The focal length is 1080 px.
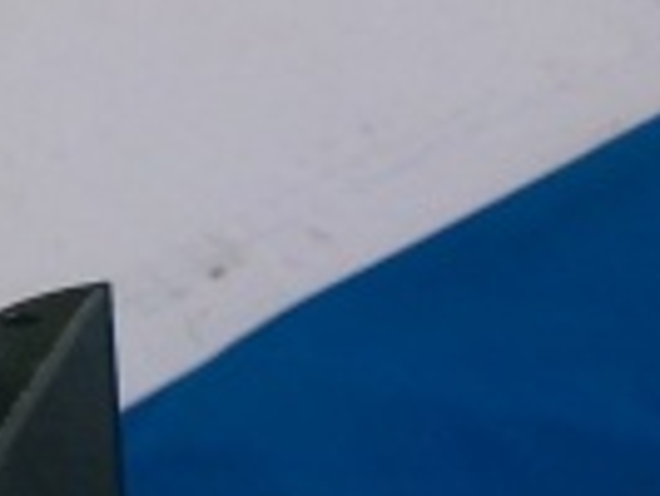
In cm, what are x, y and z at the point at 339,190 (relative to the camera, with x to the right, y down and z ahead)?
(0.3, -1.6, 31.6)

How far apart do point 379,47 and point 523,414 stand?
176mm

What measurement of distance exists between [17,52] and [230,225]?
12.0 centimetres

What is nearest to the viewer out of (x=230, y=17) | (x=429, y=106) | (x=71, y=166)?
(x=71, y=166)

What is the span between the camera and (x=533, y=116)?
35.3 cm

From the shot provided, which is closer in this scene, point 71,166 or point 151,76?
point 71,166

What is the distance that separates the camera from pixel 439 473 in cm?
23.1

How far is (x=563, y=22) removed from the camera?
404 millimetres

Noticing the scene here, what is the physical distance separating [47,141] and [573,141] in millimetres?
163

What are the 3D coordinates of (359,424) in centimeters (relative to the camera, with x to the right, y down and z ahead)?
(0.7, 4.0, 24.0)

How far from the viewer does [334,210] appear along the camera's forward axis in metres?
0.31

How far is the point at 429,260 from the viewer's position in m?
0.29

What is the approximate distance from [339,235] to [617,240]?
0.249ft

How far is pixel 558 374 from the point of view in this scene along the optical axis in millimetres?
257

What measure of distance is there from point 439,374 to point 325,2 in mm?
197

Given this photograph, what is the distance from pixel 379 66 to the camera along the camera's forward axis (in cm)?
37.3

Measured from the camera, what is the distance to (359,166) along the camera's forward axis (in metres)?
0.33

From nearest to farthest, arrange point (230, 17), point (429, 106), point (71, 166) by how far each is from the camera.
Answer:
point (71, 166)
point (429, 106)
point (230, 17)

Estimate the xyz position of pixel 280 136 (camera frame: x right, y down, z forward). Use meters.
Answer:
(-0.015, -0.034, 0.338)

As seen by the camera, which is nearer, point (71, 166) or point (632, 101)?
point (71, 166)

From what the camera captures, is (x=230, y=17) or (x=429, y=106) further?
(x=230, y=17)

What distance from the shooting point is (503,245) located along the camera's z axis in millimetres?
293

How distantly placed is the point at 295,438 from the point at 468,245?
8.4 centimetres
